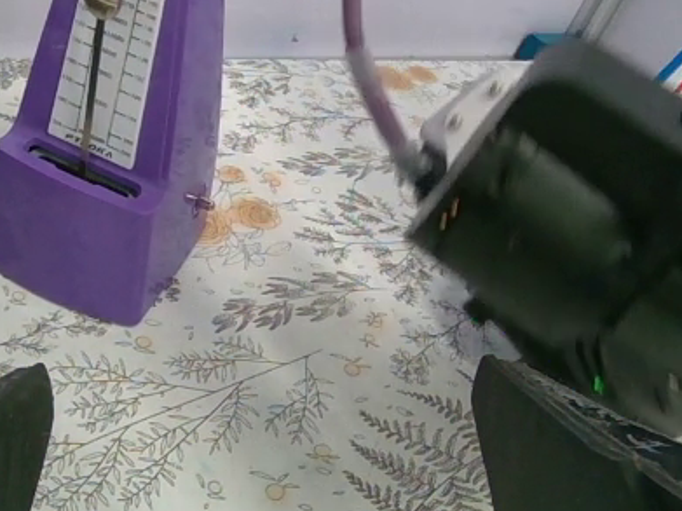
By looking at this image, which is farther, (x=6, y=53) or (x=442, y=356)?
(x=6, y=53)

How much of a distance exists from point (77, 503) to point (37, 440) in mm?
167

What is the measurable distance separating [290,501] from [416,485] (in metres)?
0.063

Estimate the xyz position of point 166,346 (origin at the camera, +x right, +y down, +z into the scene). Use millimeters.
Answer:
(-85, 44, 357)

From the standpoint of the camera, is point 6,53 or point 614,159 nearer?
point 614,159

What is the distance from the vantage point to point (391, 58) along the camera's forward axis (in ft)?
2.412

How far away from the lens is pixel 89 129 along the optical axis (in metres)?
0.323

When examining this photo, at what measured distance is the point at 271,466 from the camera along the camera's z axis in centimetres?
32.7

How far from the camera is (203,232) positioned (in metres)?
0.428

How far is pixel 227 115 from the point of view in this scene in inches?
20.86

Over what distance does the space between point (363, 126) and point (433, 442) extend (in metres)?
0.285

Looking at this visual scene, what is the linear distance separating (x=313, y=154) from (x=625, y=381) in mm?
346

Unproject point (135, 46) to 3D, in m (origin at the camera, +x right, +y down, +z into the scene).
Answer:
(-0.084, -0.085, 0.302)

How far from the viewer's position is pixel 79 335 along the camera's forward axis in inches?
13.50

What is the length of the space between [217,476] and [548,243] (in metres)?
0.187

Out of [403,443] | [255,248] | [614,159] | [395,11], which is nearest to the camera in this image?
[614,159]

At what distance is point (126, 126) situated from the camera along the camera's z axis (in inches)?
12.66

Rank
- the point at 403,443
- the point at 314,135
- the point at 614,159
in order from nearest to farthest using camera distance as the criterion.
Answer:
1. the point at 614,159
2. the point at 403,443
3. the point at 314,135

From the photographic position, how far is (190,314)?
1.239ft

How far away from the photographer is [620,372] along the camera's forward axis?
0.215 meters

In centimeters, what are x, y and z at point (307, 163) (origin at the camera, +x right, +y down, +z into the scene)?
(-2.4, -6.3, 51.7)

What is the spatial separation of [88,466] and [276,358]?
11.2 centimetres

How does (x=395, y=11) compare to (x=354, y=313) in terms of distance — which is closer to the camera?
(x=354, y=313)
